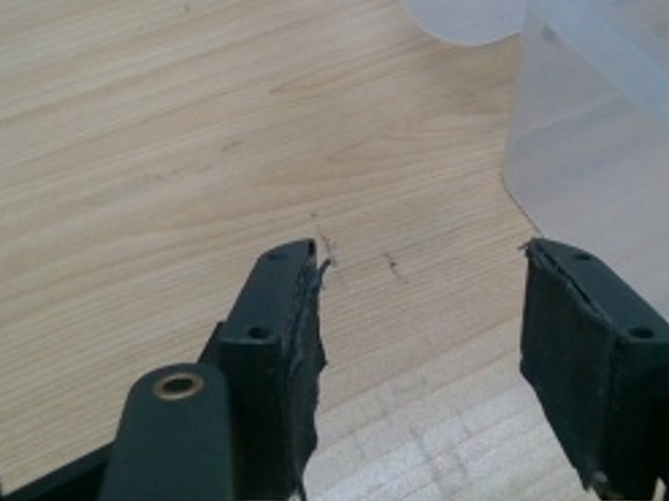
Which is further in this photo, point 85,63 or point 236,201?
point 85,63

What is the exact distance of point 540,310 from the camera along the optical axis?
0.097 metres

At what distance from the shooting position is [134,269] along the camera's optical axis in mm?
243

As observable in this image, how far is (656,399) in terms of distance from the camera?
0.238 feet

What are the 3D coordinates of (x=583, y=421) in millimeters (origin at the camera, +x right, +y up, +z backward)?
(35, -24, -80)

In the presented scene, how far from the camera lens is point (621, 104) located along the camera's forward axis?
165mm

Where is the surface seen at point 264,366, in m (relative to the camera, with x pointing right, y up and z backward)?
(-0.009, -0.014, -0.073)

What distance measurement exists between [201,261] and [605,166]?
6.13 inches

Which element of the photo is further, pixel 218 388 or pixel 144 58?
pixel 144 58

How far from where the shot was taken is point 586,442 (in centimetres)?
8.0

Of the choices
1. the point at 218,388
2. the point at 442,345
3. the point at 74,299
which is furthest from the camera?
the point at 74,299

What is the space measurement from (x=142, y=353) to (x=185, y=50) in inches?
6.94

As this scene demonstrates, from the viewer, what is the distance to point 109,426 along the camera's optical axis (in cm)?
20.8

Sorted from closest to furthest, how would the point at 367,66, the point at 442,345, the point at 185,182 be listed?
the point at 442,345
the point at 185,182
the point at 367,66

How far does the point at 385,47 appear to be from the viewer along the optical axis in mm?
306

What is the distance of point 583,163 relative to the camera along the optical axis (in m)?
0.193

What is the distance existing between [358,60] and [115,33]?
0.463ft

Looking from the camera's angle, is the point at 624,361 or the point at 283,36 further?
the point at 283,36

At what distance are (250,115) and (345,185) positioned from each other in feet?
0.216

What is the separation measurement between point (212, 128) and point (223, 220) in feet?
0.187

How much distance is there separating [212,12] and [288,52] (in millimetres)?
61

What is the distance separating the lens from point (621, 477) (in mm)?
76

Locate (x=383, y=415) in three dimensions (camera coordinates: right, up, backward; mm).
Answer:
(17, -57, -200)
